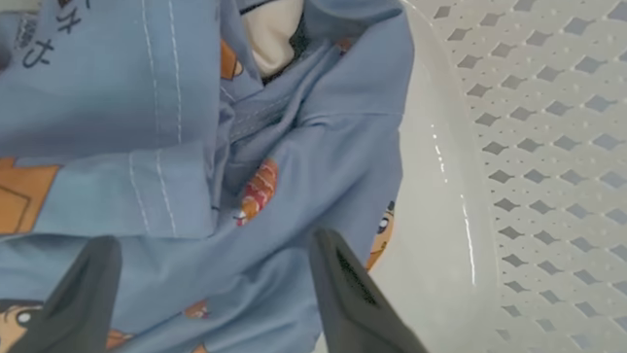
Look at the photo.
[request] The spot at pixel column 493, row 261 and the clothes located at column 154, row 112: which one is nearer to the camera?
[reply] the clothes located at column 154, row 112
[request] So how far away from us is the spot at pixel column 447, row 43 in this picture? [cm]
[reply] 19.6 cm.
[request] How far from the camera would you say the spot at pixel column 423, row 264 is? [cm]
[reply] 21.9 cm, roughly.
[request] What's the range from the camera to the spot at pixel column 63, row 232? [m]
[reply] 0.105 m or so.
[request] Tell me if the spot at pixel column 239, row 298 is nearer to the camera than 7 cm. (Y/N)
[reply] N.
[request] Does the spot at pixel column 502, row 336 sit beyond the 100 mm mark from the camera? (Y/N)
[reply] Y.
